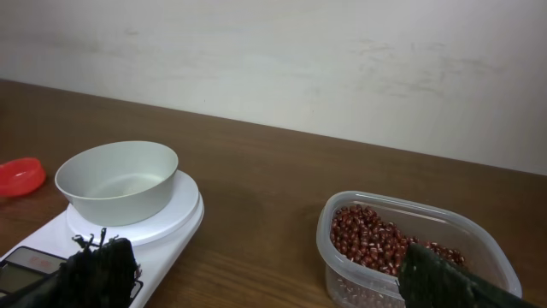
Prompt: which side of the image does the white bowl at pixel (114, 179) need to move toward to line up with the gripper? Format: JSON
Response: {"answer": "right"}

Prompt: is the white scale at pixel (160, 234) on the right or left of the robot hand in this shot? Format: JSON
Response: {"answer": "left"}

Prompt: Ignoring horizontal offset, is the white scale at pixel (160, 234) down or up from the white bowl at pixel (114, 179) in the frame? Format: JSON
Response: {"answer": "down"}

